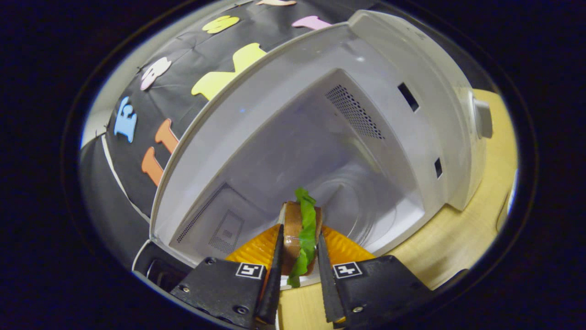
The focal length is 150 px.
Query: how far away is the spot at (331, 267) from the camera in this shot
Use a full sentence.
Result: From the viewpoint of this photo, the spot at (331, 267) is 6.3 cm away.
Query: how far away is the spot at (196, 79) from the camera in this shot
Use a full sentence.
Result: From the viewpoint of this photo, the spot at (196, 79) is 39.5 cm away.
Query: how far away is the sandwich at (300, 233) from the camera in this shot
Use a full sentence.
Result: From the viewpoint of this photo, the sandwich at (300, 233) is 10.6 cm away.
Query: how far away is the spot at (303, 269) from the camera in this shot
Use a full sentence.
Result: From the viewpoint of this photo, the spot at (303, 269) is 9.0 cm away.
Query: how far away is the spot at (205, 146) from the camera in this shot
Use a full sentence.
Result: From the viewpoint of this photo, the spot at (205, 146) is 7.8 cm away.
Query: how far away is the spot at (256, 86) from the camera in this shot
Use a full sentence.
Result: From the viewpoint of this photo, the spot at (256, 86) is 6.7 cm away.
